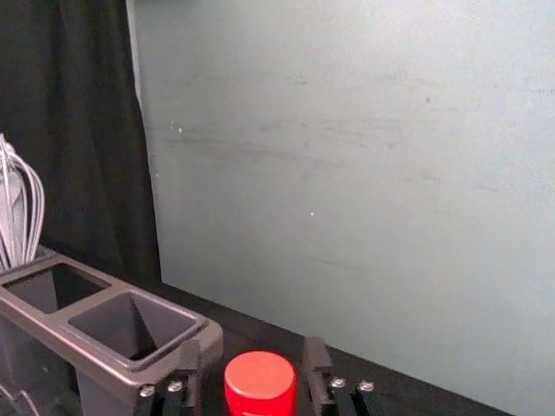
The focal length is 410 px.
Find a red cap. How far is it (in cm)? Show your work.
Pixel: (258, 379)
Opposite edges: (225, 394), (296, 394)
Apparent size = 296 - 225 = 71 px
Real size: about 2.5 cm
Depth = focal length * real size / apparent size = 410 * 2.5 / 71 = 14.4 cm
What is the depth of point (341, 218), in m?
0.719
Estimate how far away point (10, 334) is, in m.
0.293
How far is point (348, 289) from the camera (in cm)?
74.7
